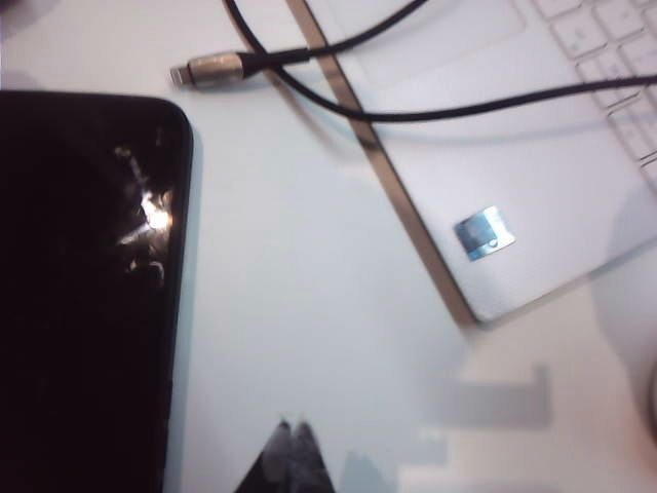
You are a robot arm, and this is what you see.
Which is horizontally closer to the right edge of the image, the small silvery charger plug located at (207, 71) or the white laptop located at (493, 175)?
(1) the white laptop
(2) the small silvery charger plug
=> 1
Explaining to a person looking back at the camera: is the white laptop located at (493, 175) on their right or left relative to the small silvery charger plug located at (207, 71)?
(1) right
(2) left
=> 2
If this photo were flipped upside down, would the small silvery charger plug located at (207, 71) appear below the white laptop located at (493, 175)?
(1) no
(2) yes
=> 2
